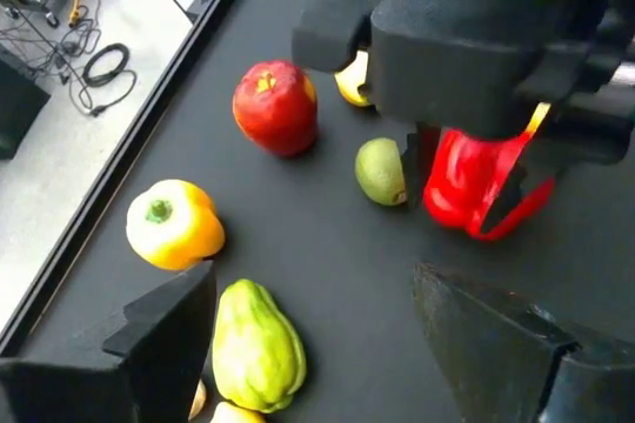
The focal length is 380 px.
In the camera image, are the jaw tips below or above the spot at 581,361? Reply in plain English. The jaw tips appear above the spot at 581,361 in the camera image.
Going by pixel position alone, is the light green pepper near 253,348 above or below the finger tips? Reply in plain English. The light green pepper near 253,348 appears below the finger tips in the 2D image.
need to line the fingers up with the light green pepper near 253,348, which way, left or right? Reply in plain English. Left, no doubt.
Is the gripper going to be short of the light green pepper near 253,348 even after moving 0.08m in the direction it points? Yes
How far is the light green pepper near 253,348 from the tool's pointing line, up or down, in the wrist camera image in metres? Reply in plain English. Nudge it 0.128m down.
